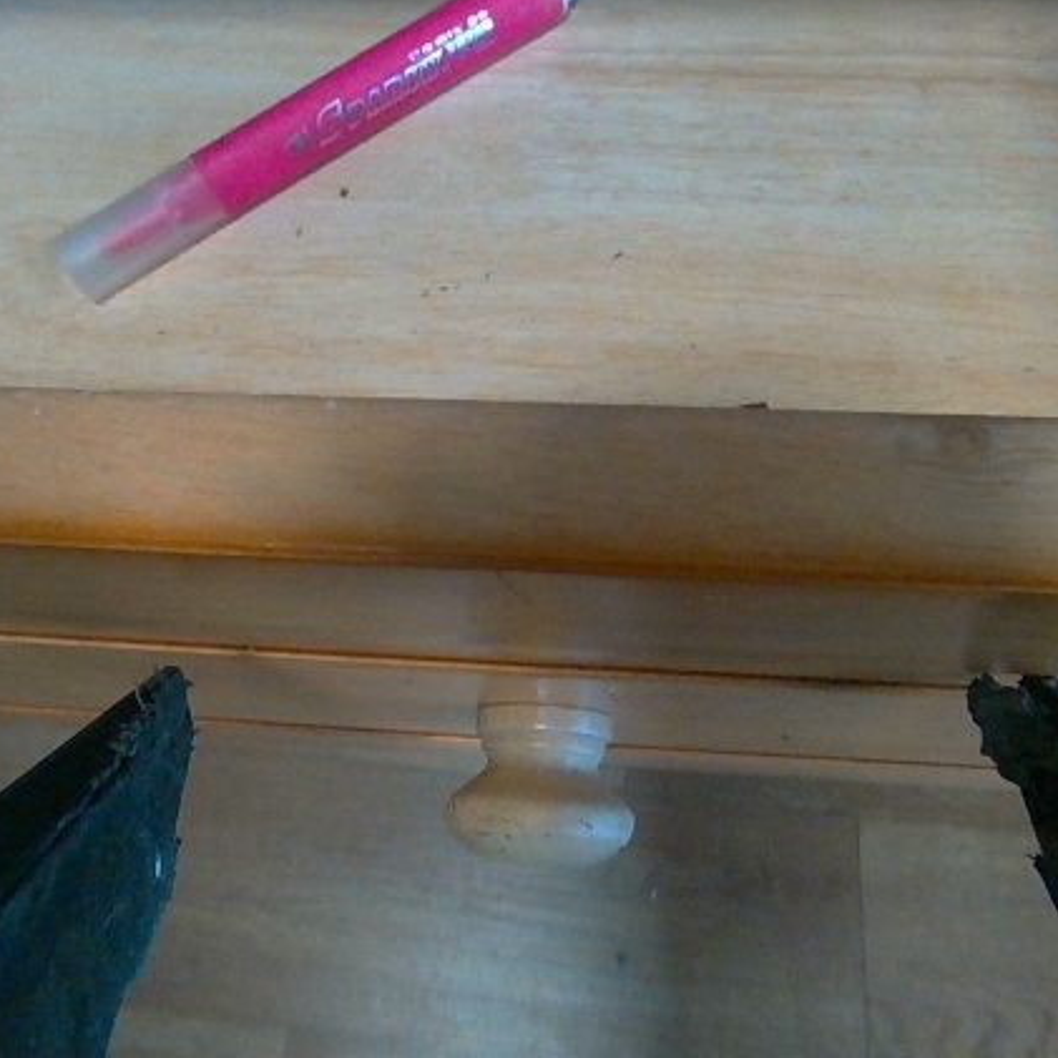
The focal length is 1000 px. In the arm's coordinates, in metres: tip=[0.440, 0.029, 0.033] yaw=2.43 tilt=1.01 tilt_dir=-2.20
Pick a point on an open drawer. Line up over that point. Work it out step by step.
Open drawer: at (451, 483)
Spot straight below the gripper: (578, 691)
Gap right in the picture ≈ -0.008 m
Gap up in the picture ≈ 0.010 m
Picture right, in the arm's axes = (cos(yaw), sin(yaw)) = (cos(2.43), sin(2.43)) = (-0.757, 0.653)
Picture up, in the arm's axes = (-sin(yaw), cos(yaw)) = (-0.653, -0.757)
Move = gap right * picture right + gap up * picture up = -0.008 * (-0.757, 0.653) + 0.010 * (-0.653, -0.757) = (0.000, -0.013) m
New position = tip + move = (0.440, 0.029) + (0.000, -0.013) = (0.440, 0.016) m
Distance to move = sqrt(0.000^2 + (-0.013)^2) = 0.013 m
Lined up to begin with (within 0.02 m)? 0.013 < 0.02, so yes
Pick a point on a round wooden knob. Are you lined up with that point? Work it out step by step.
Round wooden knob: at (541, 780)
Spot straight below the gripper: (578, 691)
Gap right in the picture ≈ -0.005 m
Gap up in the picture ≈ -0.003 m
Picture right, in the arm's axes = (cos(yaw), sin(yaw)) = (cos(2.43), sin(2.43)) = (-0.757, 0.653)
Picture up, in the arm's axes = (-sin(yaw), cos(yaw)) = (-0.653, -0.757)
Move = gap right * picture right + gap up * picture up = -0.005 * (-0.757, 0.653) + (-0.003) * (-0.653, -0.757) = (0.006, -0.001) m
New position = tip + move = (0.440, 0.029) + (0.006, -0.001) = (0.446, 0.028) m
Distance to move = sqrt(0.006^2 + (-0.001)^2) = 0.006 m
Lined up (within 0.02 m)? 0.006 < 0.02, so yes
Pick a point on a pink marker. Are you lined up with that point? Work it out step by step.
Pink marker: at (325, 116)
Spot straight below the gripper: (578, 691)
Gap right in the picture ≈ -0.054 m
Gap up in the picture ≈ 0.139 m
Picture right, in the arm's axes = (cos(yaw), sin(yaw)) = (cos(2.43), sin(2.43)) = (-0.757, 0.653)
Picture up, in the arm's axes = (-sin(yaw), cos(yaw)) = (-0.653, -0.757)
Move = gap right * picture right + gap up * picture up = -0.054 * (-0.757, 0.653) + 0.139 * (-0.653, -0.757) = (-0.050, -0.140) m
New position = tip + move = (0.440, 0.029) + (-0.050, -0.140) = (0.390, -0.111) m
Distance to move = sqrt((-0.050)^2 + (-0.140)^2) = 0.149 m
Lined up (within 0.02 m)? 0.149 >= 0.02, so no
